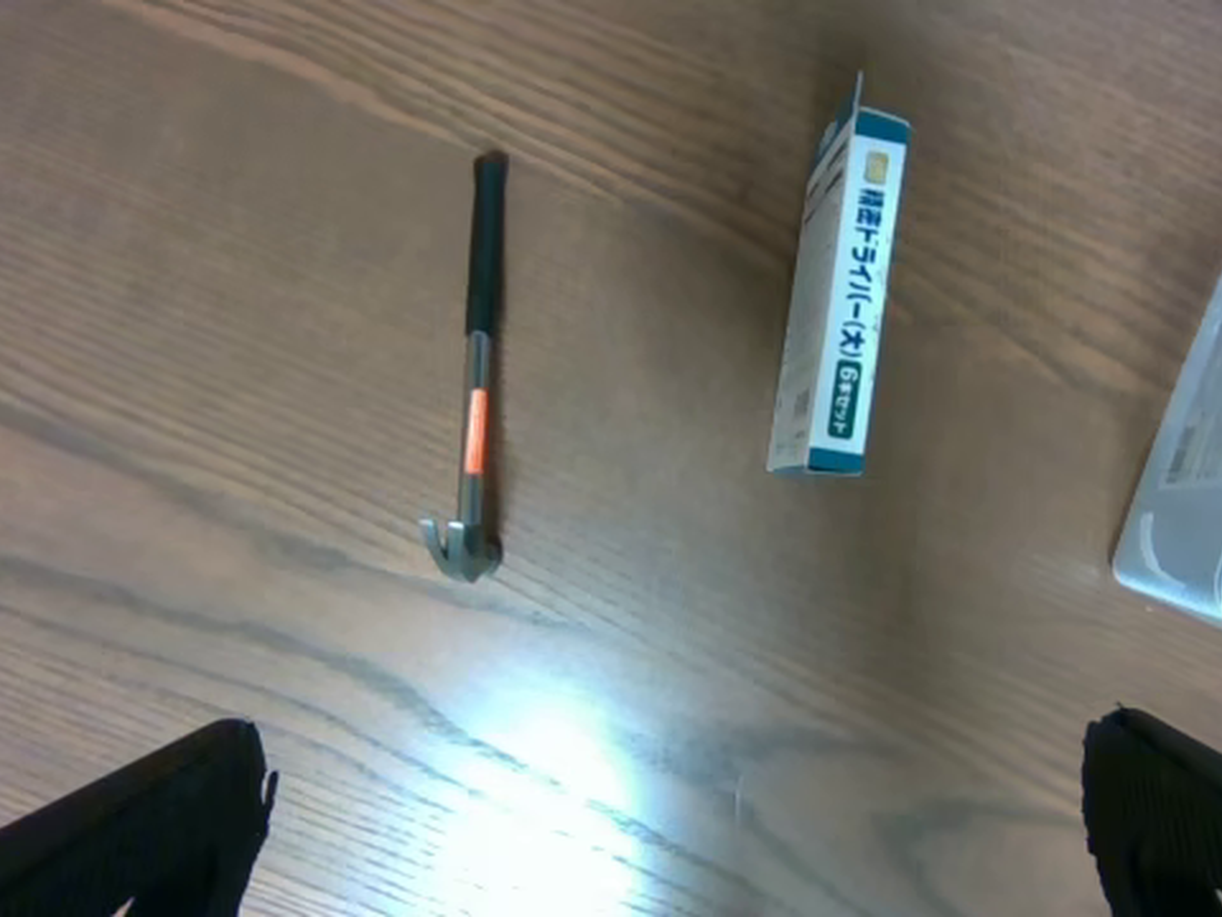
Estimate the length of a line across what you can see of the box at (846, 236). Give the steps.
True size ≈ 13.4 cm
Opposite edges: (814, 472), (864, 108)
Size in pixels = sqrt((864 - 814)^2 + (472 - 108)^2) = 367 px
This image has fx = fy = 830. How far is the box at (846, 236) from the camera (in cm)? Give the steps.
Depth = focal length * true size / size in pixels = 830 * 13.4 / 367 = 30.3 cm
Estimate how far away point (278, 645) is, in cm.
36.0
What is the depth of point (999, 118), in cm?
38.3
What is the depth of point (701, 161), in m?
0.377
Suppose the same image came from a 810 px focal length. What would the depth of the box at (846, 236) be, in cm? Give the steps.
Depth = focal length * true size / size in pixels = 810 * 13.4 / 367 = 29.6 cm
